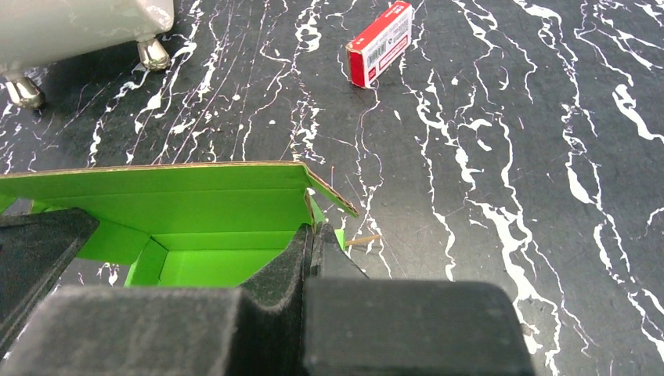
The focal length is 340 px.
sensor-to-spot at pixel x=276, y=71 distance (centimeters):
31.4
the red block near x=380, y=43 distance to camera (centimeters):
27.0
the spot at pixel x=528, y=119 depth estimate (centimeters):
25.3
